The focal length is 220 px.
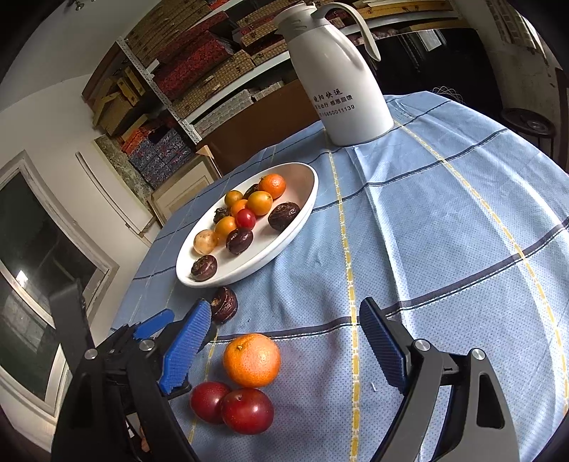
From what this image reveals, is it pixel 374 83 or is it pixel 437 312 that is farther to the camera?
pixel 374 83

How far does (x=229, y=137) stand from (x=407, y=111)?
1.04m

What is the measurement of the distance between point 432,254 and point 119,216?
1662mm

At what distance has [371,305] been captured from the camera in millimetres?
100

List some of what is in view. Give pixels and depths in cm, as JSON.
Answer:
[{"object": "dark brown fruit", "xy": [223, 304], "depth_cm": 22.2}, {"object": "white thermos jug", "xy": [338, 78], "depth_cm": 28.2}, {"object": "white plate", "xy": [302, 220], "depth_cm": 24.3}]

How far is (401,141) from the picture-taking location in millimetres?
294

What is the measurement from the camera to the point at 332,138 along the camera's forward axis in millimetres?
403

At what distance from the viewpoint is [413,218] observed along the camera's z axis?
7.46 inches

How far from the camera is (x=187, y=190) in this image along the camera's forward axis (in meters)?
1.30

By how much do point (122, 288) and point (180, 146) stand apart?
1006mm

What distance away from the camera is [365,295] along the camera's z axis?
0.17 metres

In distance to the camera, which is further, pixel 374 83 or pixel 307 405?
pixel 374 83

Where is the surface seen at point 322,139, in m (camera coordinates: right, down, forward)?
(0.084, -0.236, 0.460)

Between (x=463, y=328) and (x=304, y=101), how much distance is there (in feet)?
3.91

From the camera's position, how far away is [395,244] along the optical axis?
0.18 meters

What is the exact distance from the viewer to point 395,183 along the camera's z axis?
239mm

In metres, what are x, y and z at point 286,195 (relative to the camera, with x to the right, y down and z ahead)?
(0.000, -0.074, 0.342)
